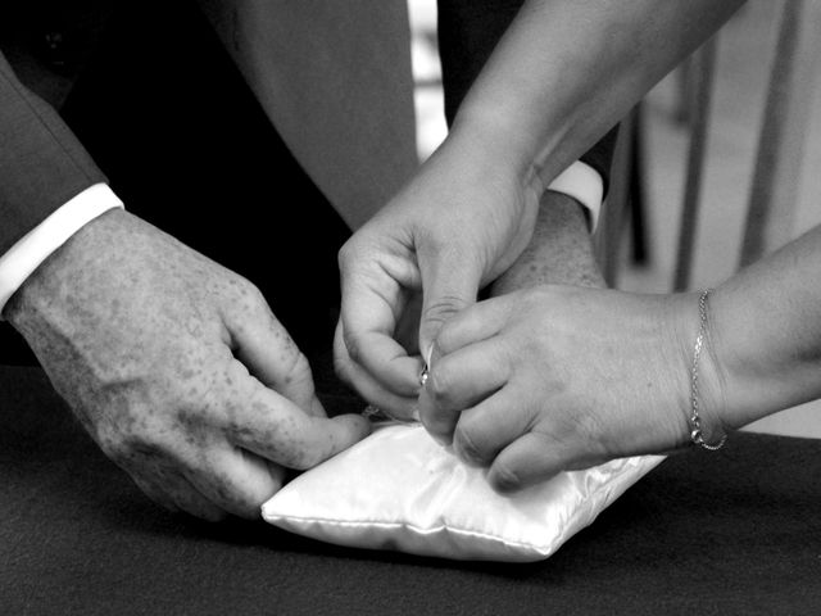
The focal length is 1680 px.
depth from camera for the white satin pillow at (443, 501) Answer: 67.7 centimeters.
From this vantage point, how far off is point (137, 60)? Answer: 90.4 centimeters.
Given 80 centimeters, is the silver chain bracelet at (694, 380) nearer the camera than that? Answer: Yep.
